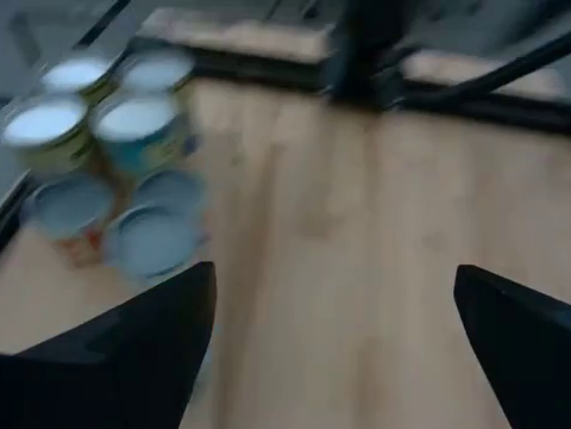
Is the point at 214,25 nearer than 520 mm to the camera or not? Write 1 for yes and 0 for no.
0
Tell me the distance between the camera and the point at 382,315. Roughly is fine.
~386 mm
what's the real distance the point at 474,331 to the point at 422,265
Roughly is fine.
~344 mm
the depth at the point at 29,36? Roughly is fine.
~2131 mm
